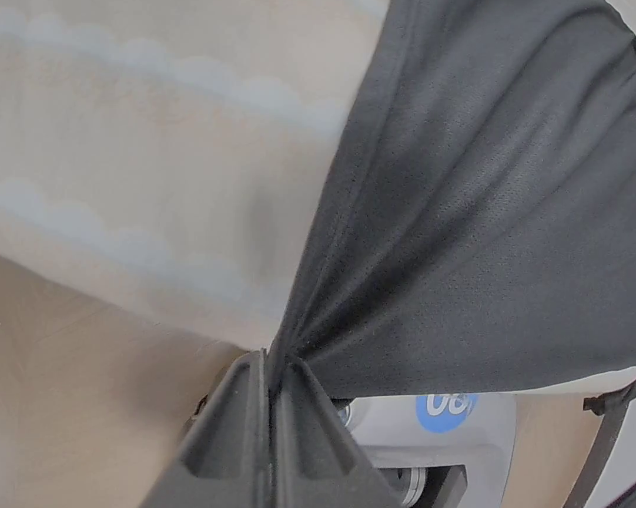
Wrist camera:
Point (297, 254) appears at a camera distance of 12.2 cm.
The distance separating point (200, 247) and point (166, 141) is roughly 4.4 cm.
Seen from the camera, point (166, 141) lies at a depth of 10.2 cm.
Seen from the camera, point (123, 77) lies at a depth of 9.4 cm.
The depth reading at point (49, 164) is 8.9 cm.
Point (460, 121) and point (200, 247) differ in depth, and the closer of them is point (200, 247).
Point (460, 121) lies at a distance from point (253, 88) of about 10.6 cm.
